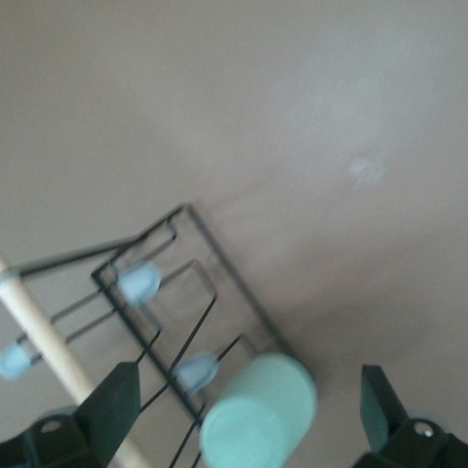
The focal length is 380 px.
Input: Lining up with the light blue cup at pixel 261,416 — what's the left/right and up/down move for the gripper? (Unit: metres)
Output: right by 0.001 m and down by 0.063 m
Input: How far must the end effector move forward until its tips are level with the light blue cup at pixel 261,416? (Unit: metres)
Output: 0.066 m
